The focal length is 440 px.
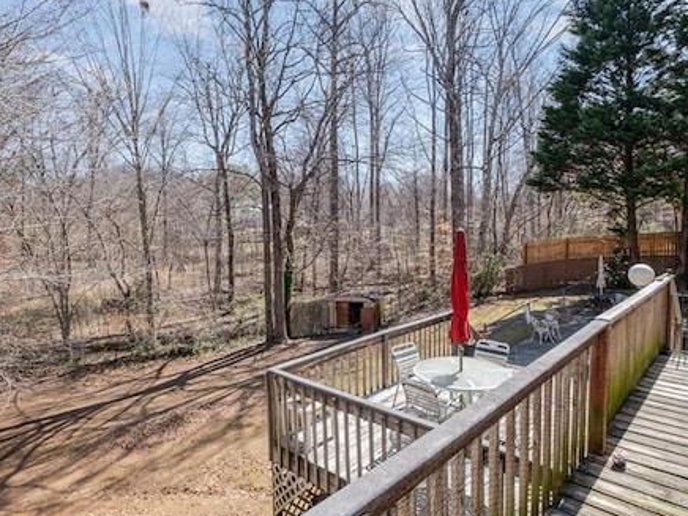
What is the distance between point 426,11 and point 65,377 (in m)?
16.9

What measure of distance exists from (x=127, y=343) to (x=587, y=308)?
13.2 m

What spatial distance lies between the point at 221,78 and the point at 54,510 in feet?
37.2

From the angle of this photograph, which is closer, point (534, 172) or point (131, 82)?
point (131, 82)

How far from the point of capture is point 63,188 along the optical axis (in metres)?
10.7

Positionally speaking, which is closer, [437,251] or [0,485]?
[0,485]

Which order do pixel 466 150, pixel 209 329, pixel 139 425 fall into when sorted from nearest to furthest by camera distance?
pixel 139 425
pixel 209 329
pixel 466 150

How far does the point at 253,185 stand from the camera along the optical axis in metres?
15.7

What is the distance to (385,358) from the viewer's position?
238 inches

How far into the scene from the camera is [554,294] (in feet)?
49.2

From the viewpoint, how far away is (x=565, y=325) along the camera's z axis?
1132 centimetres

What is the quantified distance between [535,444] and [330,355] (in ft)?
9.46

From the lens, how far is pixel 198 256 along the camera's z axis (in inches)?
698

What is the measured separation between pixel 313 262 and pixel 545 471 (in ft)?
42.6

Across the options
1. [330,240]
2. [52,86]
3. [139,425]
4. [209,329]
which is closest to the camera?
[52,86]

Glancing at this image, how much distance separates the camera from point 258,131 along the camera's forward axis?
1228 cm

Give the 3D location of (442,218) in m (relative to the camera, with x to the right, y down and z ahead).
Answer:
(4.44, -1.80, 19.72)

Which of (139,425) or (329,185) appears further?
(329,185)

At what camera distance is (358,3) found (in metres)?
13.4

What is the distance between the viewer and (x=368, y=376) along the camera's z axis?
19.7 feet

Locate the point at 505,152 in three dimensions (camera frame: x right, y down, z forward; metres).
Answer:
(7.16, -4.69, 19.24)

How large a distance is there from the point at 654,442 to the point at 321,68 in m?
11.6

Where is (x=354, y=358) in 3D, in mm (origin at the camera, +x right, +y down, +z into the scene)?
(142, 1341, 5969)
